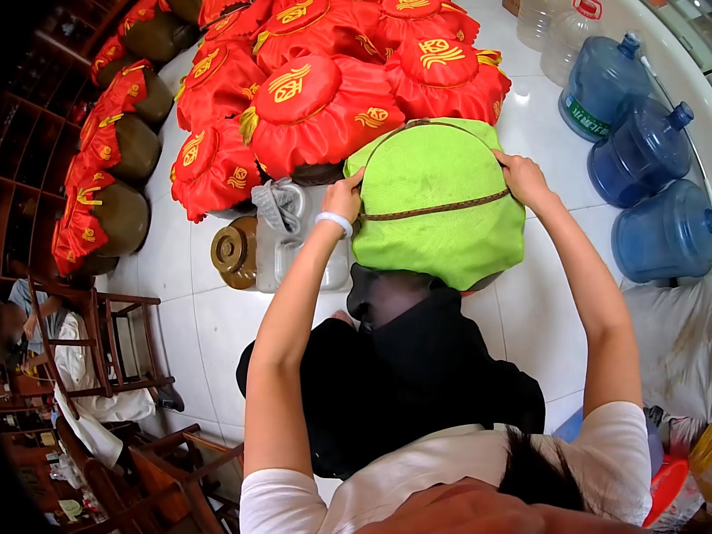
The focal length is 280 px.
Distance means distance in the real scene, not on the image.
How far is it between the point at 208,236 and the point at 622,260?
1.543 m

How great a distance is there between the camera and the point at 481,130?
0.424m

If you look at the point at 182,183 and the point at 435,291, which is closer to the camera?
the point at 435,291

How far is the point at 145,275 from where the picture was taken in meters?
1.156

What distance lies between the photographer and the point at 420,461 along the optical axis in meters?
0.240

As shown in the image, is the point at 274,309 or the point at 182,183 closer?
the point at 274,309

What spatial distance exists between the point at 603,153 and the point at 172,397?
1947 mm

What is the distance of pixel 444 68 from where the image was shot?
45.2 centimetres

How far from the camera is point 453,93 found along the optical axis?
0.474m

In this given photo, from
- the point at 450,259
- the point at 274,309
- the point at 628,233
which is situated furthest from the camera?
the point at 628,233

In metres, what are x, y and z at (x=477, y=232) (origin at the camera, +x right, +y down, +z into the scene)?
(0.183, -0.052, 0.385)

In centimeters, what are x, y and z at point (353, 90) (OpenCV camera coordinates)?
(-1.4, -35.5, 47.3)

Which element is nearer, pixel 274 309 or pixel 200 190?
pixel 274 309

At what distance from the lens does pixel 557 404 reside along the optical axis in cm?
59.5

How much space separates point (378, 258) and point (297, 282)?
0.494ft

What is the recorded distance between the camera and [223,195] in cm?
68.7

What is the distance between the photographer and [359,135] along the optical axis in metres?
0.515

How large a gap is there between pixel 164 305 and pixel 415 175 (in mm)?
1275

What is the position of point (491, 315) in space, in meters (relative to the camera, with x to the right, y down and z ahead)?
(0.392, 0.142, 0.724)

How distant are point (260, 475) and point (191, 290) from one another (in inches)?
42.05

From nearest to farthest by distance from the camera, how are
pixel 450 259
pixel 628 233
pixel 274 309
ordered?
pixel 274 309, pixel 450 259, pixel 628 233

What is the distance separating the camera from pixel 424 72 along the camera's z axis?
469 millimetres

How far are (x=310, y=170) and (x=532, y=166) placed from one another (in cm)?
43.9
